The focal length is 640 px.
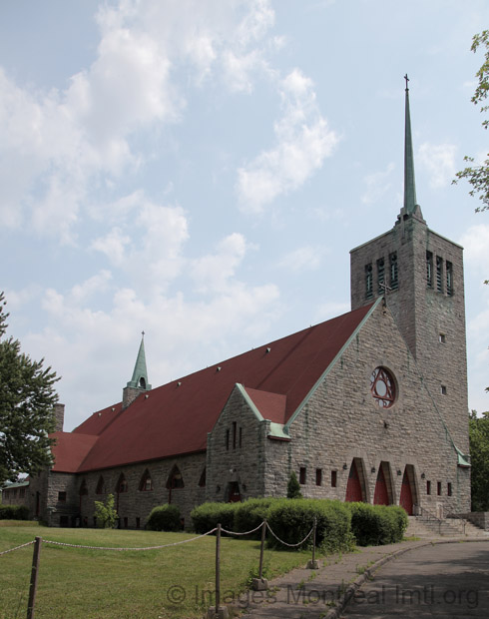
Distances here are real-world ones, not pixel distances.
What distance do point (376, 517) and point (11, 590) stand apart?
1334 cm

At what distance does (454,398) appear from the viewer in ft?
136

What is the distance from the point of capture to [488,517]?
30.0 metres

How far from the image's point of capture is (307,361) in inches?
1184

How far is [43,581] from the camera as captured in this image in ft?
39.0

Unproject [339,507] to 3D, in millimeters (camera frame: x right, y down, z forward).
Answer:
(2842, 5908, 19109)

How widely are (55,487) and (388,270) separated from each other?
26751mm

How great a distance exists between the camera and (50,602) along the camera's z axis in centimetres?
999

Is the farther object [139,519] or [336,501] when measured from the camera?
[139,519]

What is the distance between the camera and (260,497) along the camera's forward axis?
77.6 feet

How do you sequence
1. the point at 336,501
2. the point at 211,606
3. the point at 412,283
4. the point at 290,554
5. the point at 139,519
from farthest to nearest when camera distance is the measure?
the point at 412,283 → the point at 139,519 → the point at 336,501 → the point at 290,554 → the point at 211,606

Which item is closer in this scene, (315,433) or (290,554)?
(290,554)

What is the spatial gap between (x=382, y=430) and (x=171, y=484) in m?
10.9

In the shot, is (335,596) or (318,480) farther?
(318,480)

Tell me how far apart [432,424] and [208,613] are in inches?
970

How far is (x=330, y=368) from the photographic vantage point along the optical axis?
2755 centimetres

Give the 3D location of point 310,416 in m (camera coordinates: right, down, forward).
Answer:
(2.72, 4.39, 26.25)

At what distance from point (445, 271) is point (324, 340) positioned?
1634 cm

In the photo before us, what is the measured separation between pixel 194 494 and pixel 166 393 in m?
15.0

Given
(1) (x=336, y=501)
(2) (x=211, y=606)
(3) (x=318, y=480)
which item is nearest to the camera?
(2) (x=211, y=606)

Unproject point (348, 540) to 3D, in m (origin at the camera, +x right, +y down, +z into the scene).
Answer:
(3.04, 6.74, 18.70)

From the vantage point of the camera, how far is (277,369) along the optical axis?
31812 millimetres

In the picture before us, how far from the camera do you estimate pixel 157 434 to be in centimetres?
3650
